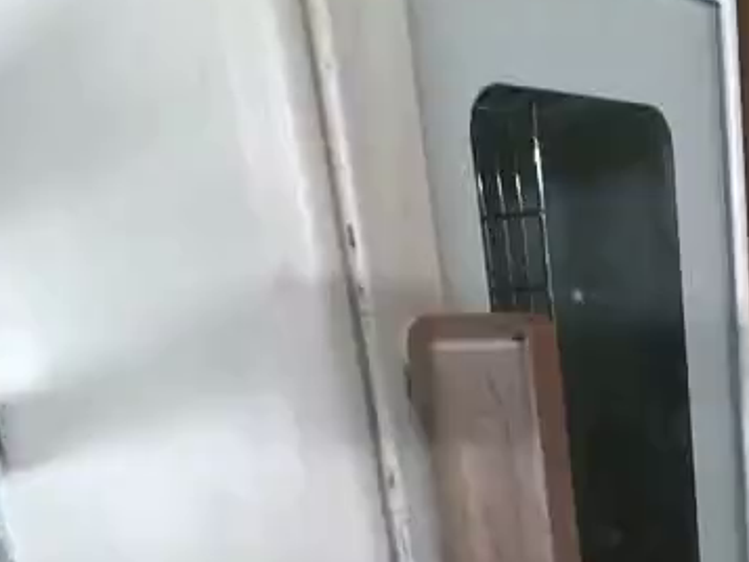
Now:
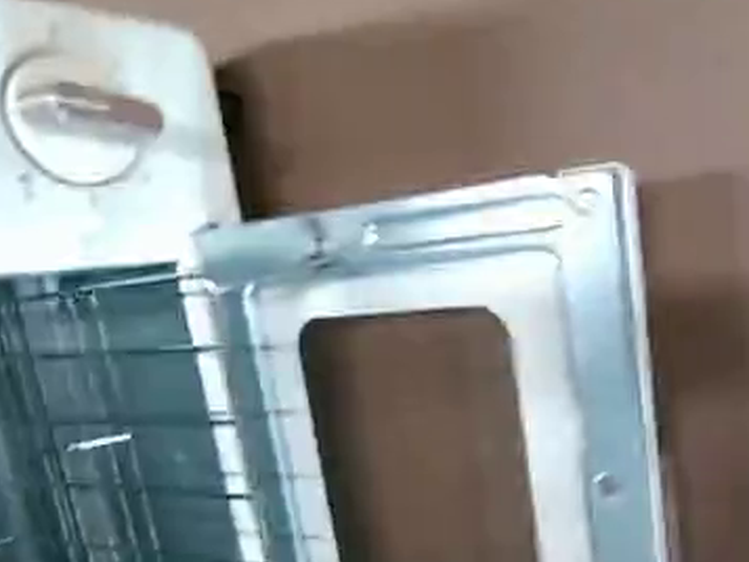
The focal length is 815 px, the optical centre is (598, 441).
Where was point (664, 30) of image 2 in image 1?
out of view
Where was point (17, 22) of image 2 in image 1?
out of view
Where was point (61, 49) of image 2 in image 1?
out of view
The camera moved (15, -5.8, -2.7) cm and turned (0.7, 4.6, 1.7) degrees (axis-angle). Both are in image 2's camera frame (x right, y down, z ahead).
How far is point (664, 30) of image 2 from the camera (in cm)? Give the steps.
Same point in image 1: out of view, so can't triangulate
Depth by eye ≈ 22.9 cm
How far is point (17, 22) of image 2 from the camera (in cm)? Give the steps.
Same point in image 1: out of view, so can't triangulate
Depth by eye ≈ 23.3 cm
